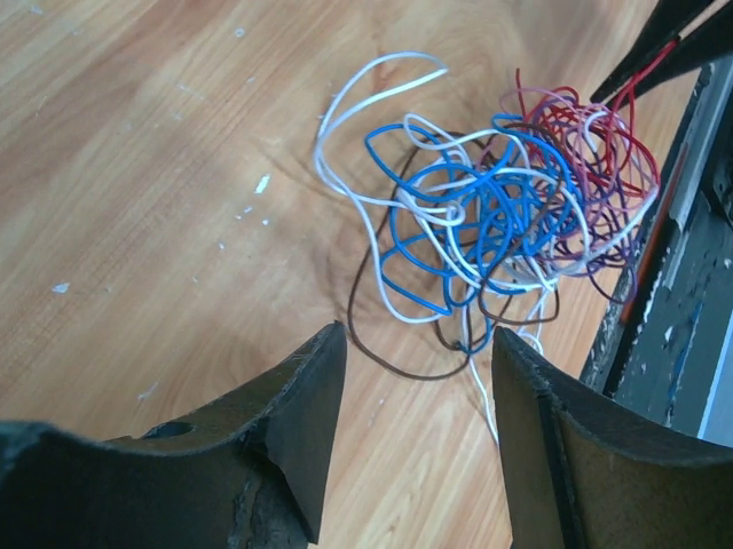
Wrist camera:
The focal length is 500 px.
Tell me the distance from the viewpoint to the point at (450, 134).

9.2in.

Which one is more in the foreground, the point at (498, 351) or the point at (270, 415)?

The point at (270, 415).

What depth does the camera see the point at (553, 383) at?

3.8in.

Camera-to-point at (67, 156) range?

6.1in.

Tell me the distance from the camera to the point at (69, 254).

6.1in.

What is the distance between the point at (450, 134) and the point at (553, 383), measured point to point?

6.4in.

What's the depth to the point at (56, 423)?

6.0in.

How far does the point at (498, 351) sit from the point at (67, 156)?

5.4in.

